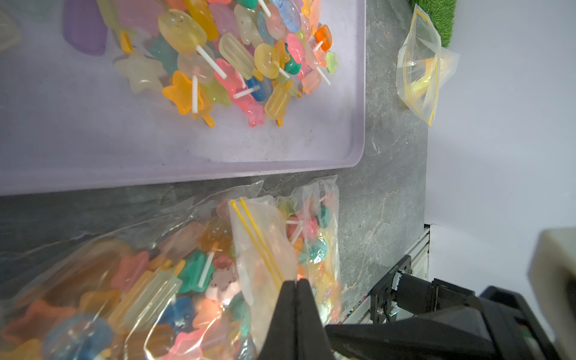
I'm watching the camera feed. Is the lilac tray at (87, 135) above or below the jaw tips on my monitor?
Above.
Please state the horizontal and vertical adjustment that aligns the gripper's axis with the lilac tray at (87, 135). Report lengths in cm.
9.8 to the left, 6.1 up
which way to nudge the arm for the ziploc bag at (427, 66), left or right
right
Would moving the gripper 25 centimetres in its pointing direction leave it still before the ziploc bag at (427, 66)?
Yes.
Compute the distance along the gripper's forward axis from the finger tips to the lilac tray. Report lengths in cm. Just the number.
3.3
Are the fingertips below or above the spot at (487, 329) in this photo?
Above.
